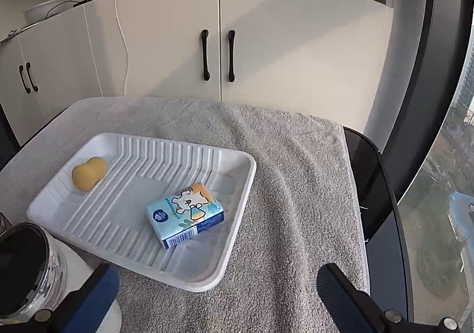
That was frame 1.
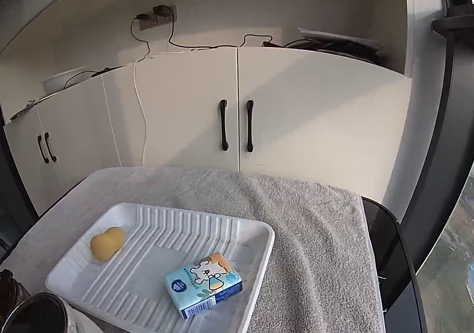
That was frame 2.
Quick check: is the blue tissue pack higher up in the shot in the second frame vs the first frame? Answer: no
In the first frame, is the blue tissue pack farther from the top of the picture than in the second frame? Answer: no
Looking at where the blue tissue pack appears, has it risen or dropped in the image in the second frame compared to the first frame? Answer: dropped
